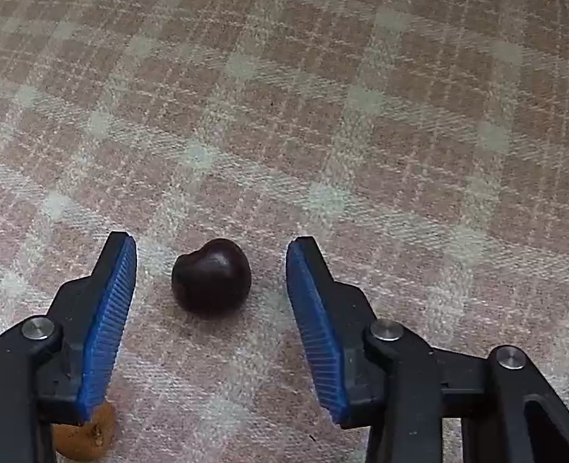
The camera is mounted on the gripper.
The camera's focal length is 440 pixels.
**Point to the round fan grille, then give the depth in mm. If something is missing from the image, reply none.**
none

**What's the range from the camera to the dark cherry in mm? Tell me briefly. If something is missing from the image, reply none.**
Roughly 125 mm.

